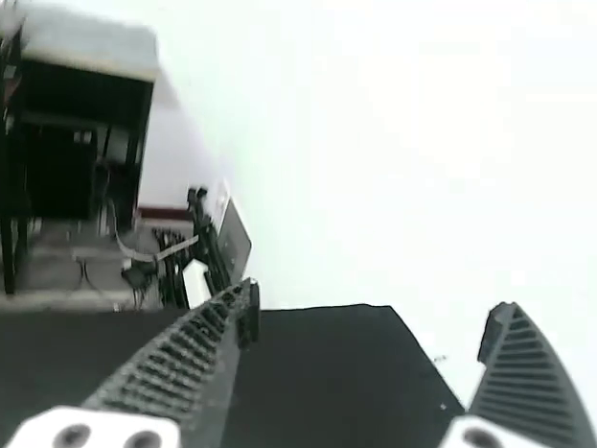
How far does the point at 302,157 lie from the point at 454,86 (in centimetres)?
45.2

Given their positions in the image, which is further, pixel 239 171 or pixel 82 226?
pixel 82 226

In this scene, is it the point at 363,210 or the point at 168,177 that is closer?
the point at 363,210

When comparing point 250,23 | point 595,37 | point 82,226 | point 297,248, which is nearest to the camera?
point 595,37

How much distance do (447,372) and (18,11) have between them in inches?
67.01

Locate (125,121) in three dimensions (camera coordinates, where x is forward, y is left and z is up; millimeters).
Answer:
(1684, 675, 399)

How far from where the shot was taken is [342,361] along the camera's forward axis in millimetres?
570

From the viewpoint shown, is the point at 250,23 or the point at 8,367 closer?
the point at 8,367

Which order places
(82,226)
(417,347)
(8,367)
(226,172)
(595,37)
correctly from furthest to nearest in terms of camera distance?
1. (82,226)
2. (226,172)
3. (417,347)
4. (595,37)
5. (8,367)

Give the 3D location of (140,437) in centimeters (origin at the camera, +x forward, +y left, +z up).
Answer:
(7.5, 2.7, -3.6)

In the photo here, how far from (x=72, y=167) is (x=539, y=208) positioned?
1.686 meters

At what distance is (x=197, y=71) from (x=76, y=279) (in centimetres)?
96.7

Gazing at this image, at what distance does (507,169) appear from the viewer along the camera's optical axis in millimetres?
599

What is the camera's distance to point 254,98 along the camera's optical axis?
130.2 centimetres

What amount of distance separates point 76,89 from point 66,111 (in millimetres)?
96

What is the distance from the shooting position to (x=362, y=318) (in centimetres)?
64.8

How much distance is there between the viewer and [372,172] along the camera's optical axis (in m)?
0.843

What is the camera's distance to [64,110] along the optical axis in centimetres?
157.3

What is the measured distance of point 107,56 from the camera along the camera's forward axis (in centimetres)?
153.7

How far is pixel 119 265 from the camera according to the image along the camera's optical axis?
1.884 metres

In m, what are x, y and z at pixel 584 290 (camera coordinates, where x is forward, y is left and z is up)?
(0.510, -0.329, -0.076)

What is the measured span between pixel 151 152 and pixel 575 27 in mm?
1600

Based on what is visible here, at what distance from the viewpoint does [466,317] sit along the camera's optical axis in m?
0.639
